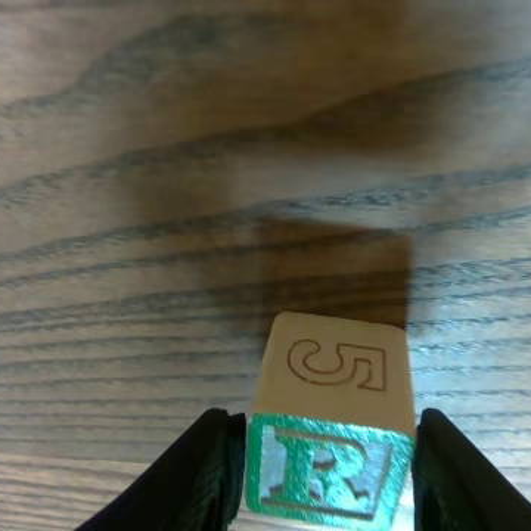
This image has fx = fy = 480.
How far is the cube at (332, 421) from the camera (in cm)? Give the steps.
True size: about 2.8 cm
Edges: (254, 410), (414, 433)
Size in the image = sqrt((414 - 254)^2 + (433 - 410)^2) = 162 px
Distance = focal length * true size / size in the image = 480 * 2.8 / 162 = 8.3 cm
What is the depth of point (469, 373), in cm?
11.2
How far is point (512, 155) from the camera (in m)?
0.086
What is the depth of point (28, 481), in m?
0.154
